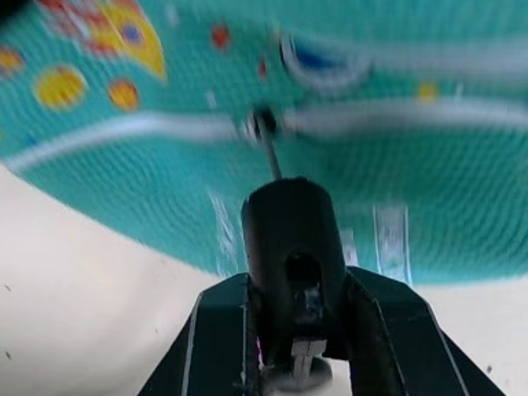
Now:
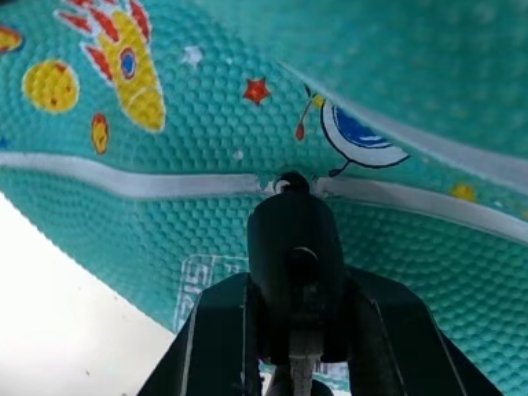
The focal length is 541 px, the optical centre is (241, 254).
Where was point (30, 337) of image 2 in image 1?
[95, 298]
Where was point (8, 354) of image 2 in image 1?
[81, 316]
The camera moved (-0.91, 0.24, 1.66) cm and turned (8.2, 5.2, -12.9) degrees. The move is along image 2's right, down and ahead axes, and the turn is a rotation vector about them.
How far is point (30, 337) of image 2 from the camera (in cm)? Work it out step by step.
Match in image 1: (95, 298)
Lens distortion: small
With the camera's turn undone = (95, 298) rotated by (-8.2, -5.2, 12.9) degrees = (23, 338)
Shift in x = 23 - 30 = -7 px, too small to triangulate
Depth ≈ 20.5 cm
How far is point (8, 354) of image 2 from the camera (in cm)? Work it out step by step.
Match in image 1: (81, 316)
Lens distortion: small
With the camera's turn undone = (81, 316) rotated by (-8.2, -5.2, 12.9) degrees = (2, 353)
Shift in x = 2 - 8 = -6 px, too small to triangulate
Depth ≈ 20.6 cm
